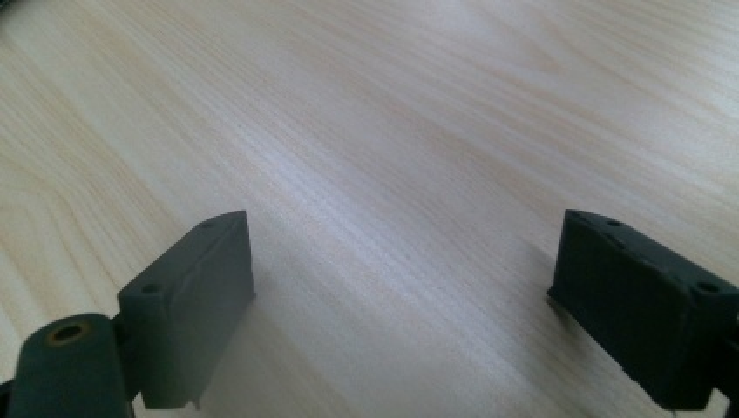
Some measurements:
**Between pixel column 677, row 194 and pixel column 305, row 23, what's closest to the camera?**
pixel column 677, row 194

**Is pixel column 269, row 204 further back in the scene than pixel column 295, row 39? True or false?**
false

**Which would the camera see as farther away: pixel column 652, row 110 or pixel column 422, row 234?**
pixel column 652, row 110

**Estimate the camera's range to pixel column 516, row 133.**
5.1 inches

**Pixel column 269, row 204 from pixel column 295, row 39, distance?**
3.0 inches

